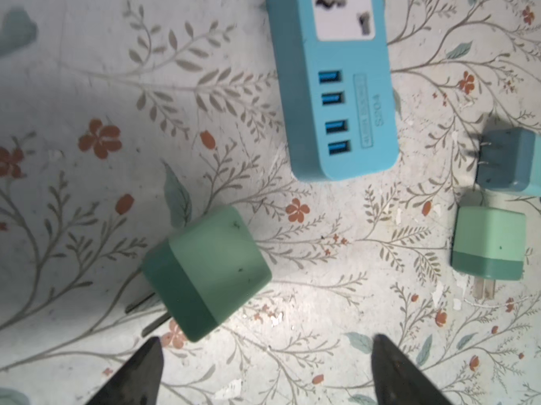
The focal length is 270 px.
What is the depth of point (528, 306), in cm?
23.8
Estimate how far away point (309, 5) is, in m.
0.122
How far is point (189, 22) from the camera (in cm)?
13.3
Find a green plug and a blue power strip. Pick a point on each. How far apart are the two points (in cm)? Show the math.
Green plug: pixel (206, 271), depth ≈ 11.5 cm
Blue power strip: pixel (335, 71), depth ≈ 12.9 cm
Gap in the image plane ≈ 10.5 cm
Depth gap = 12.9 - 11.5 = 1.4 cm
Straight-line distance = √(gap in the image plane² + depth gap²) = √(10.5² + 1.4²) = 10.6 cm
